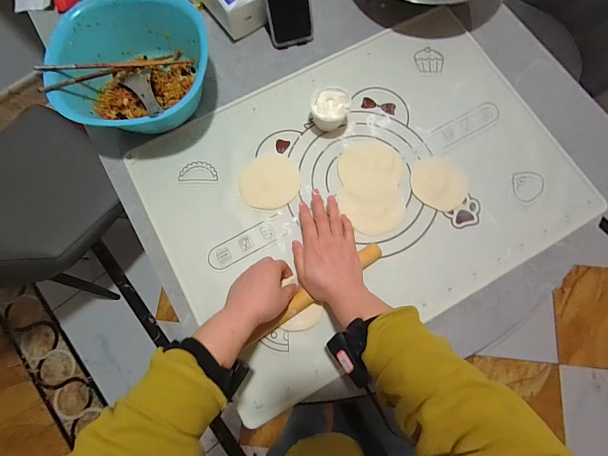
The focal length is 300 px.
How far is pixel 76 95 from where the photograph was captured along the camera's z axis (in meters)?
0.496

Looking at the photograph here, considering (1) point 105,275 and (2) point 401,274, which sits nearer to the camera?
(2) point 401,274

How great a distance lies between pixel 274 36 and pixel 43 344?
143.7cm

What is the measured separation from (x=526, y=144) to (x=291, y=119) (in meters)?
0.432

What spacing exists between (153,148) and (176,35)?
21.8 centimetres

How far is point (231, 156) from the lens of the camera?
53.1 cm

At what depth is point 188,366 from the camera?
278 mm

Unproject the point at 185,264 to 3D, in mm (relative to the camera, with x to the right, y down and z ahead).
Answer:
(-194, 60, 485)

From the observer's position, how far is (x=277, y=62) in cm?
58.9

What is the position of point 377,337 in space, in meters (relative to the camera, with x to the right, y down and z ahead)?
(0.081, 0.121, 0.328)

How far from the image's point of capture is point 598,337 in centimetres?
127.9

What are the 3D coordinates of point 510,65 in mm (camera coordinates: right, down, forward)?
(414, -325, 595)

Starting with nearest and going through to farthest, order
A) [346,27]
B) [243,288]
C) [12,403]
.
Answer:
[243,288] < [346,27] < [12,403]

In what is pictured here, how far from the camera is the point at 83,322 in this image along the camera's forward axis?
1.213 metres

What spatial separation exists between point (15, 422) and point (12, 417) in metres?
0.032

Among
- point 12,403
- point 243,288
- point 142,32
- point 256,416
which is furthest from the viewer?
point 12,403

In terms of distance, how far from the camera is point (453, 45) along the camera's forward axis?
0.592 m

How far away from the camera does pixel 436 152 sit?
541 mm

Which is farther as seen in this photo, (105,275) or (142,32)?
(105,275)

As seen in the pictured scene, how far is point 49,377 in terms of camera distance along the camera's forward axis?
117.9 centimetres

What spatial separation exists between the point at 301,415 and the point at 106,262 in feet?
3.317

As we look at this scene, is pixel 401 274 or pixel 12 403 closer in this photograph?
pixel 401 274

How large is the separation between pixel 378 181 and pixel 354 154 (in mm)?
65
